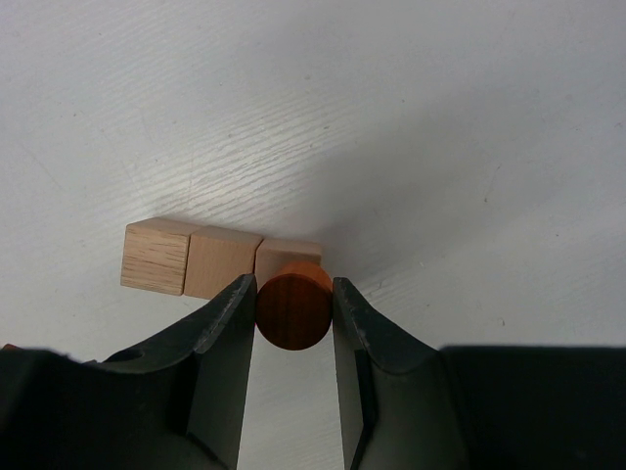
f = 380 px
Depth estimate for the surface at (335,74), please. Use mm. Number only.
187
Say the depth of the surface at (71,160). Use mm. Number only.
195
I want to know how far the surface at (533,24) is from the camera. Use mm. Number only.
183
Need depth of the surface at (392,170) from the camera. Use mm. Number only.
195
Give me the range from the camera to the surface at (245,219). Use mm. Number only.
200
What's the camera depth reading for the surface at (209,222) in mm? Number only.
200
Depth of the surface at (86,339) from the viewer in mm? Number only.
212
